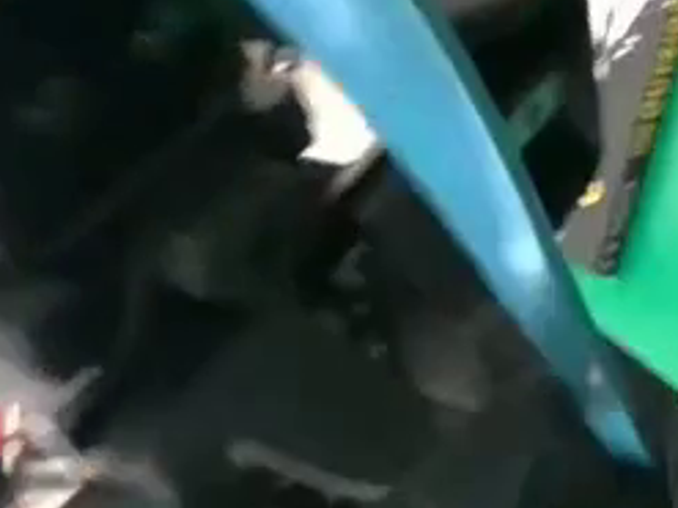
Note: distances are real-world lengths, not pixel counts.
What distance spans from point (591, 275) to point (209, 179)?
1.321 ft

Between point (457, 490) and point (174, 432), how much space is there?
0.07 meters

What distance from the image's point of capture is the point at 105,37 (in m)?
0.11

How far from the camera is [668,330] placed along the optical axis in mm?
442

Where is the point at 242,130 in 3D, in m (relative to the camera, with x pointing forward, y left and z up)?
(0.134, 0.013, 0.018)

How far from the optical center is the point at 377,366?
13.3cm

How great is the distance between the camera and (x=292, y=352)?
0.14 metres

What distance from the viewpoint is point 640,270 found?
1.542 feet

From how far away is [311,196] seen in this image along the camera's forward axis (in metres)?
0.14

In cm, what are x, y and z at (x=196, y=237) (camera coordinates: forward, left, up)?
(13.1, 1.9, 0.2)

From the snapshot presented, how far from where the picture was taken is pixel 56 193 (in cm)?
11.6

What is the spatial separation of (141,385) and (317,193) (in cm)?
3.9

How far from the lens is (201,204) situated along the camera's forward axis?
0.13 m

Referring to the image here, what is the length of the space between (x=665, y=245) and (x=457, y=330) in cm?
34.6

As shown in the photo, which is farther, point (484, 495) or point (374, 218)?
point (374, 218)

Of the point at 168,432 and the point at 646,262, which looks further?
the point at 646,262

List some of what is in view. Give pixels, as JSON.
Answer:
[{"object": "light blue handle", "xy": [437, 138]}]

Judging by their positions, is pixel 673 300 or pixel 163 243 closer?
pixel 163 243
